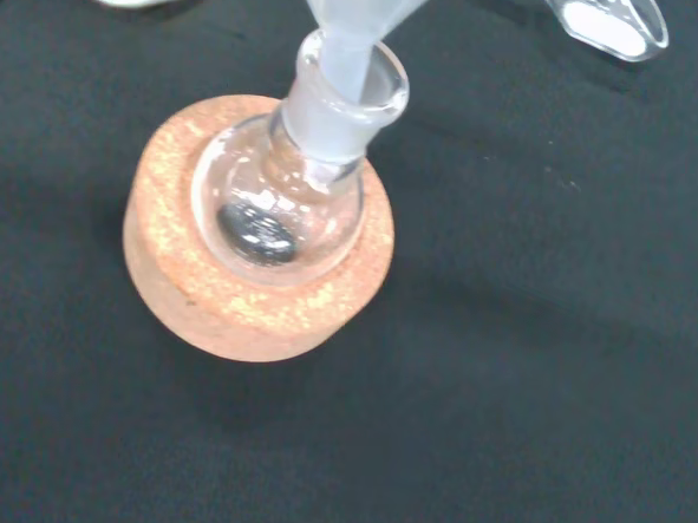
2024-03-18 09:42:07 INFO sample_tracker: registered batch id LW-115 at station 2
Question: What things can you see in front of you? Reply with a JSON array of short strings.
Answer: ["round-bottom glass flask", "ring-shaped stand", "funnel", "clear glass object", "white object at the top edge", "dark tabletop"]

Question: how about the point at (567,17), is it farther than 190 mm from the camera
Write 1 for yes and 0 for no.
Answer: 1

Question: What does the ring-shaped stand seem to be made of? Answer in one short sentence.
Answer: It seems to be made of cork.

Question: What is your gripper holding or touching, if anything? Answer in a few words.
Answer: No gripper or held object visible

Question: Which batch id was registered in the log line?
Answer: The registered batch id was LW-115.

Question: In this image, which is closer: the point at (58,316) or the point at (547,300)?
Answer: The point at (58,316).

